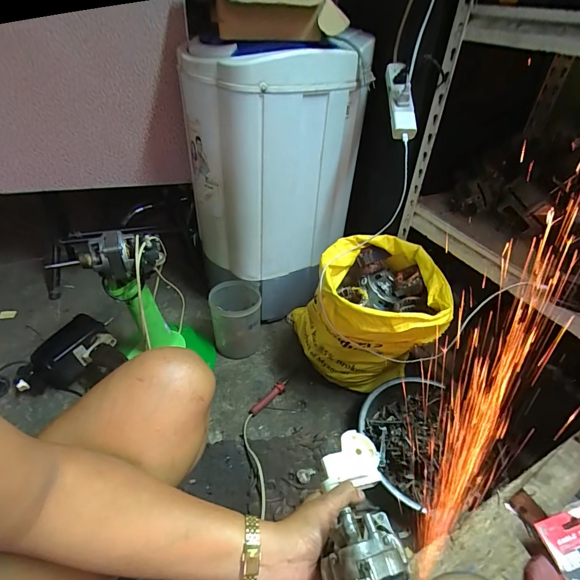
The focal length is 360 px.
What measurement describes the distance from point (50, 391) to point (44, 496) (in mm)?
712

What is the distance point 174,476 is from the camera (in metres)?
0.389

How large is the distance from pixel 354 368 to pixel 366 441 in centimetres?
41.5

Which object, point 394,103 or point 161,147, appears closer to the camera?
point 394,103

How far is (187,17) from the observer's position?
771mm

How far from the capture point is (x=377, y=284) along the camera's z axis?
88.7 cm

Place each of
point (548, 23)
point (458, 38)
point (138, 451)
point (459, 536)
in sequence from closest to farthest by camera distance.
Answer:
point (138, 451), point (459, 536), point (548, 23), point (458, 38)

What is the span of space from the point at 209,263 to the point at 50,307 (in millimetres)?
538

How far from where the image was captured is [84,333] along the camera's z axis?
0.920m

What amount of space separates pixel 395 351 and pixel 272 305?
41.4 centimetres

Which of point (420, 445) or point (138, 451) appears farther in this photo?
point (420, 445)

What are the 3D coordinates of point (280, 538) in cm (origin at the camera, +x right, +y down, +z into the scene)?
(-0.9, 23.5, 34.3)

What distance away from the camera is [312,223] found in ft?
3.331

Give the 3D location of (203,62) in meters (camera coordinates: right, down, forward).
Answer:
(-0.168, -0.442, 0.701)

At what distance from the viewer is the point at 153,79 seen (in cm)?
87.2

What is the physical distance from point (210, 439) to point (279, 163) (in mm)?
679

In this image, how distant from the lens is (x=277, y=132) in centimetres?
80.5

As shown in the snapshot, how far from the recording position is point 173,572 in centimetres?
31.3

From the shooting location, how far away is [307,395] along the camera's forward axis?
0.949 meters

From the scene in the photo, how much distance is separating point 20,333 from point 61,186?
0.435 m

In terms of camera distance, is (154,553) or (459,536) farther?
(459,536)

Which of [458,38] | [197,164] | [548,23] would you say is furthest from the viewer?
[197,164]

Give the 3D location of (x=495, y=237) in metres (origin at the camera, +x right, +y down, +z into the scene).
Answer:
(0.452, -0.116, 0.796)
